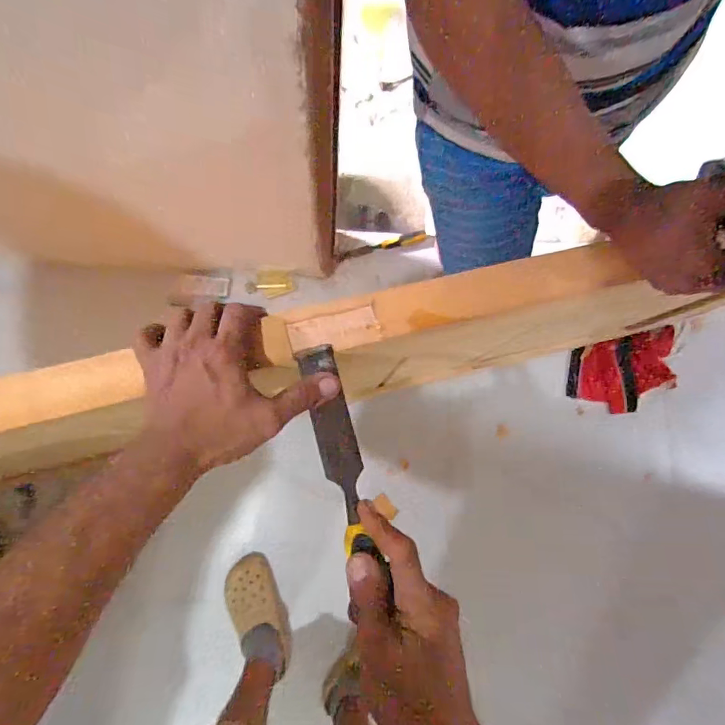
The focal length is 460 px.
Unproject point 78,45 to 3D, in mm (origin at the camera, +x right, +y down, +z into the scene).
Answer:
(-512, -572, 835)

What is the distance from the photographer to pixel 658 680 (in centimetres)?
98.9

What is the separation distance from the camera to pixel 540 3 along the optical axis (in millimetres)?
378

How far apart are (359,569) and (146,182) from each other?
3.349ft

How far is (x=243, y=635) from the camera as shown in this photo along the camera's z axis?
105.0 cm

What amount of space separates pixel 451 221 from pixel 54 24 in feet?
2.526

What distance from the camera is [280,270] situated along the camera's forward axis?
4.044 ft

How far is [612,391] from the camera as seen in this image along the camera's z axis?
1.230m

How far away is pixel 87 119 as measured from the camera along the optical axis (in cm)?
90.8

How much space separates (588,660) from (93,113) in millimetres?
1592

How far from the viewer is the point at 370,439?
47.87 inches

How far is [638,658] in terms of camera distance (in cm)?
102.2

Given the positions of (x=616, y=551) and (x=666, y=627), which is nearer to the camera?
(x=666, y=627)

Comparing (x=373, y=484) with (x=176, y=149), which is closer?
(x=176, y=149)

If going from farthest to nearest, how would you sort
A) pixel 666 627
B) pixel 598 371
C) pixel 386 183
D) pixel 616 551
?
pixel 386 183, pixel 598 371, pixel 616 551, pixel 666 627

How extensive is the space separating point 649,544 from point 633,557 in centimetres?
4.6

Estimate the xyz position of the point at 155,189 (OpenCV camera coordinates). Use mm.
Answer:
(-475, -396, 1061)

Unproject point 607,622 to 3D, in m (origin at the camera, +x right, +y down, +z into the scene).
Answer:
(0.574, 0.611, 1.086)

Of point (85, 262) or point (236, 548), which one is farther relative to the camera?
point (236, 548)

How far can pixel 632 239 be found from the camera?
1.311ft

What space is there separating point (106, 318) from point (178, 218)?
30.8 cm

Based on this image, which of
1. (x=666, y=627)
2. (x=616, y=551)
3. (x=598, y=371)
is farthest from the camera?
(x=598, y=371)

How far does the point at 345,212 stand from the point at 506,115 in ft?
3.391
